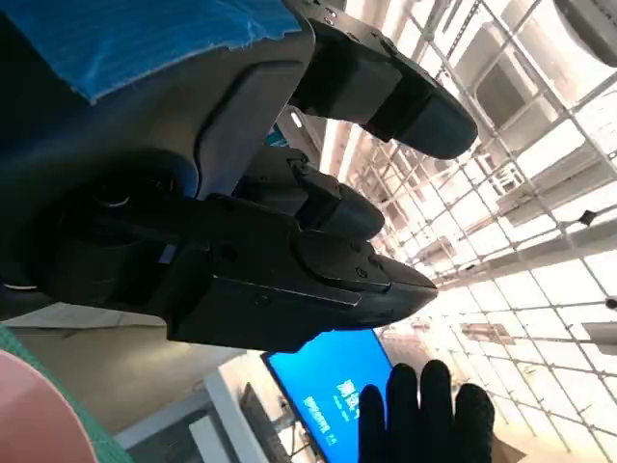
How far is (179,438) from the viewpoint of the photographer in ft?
3.641

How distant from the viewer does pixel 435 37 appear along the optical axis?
3.197 meters

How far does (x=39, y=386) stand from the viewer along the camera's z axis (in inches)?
10.57

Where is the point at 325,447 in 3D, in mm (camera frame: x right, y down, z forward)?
(56, 661, 1165)

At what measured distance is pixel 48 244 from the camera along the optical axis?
58mm

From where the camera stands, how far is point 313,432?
1.156 m

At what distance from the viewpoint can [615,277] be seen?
9.193 ft

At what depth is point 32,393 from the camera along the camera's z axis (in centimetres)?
26.8

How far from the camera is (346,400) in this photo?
1218 millimetres

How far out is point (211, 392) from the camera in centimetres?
96.2

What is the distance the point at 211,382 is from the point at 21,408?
74.7cm

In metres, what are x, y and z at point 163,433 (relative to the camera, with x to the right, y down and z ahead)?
(-0.434, 0.602, 1.129)

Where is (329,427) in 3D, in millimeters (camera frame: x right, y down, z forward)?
(69, 608, 1180)

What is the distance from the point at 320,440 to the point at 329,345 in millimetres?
284
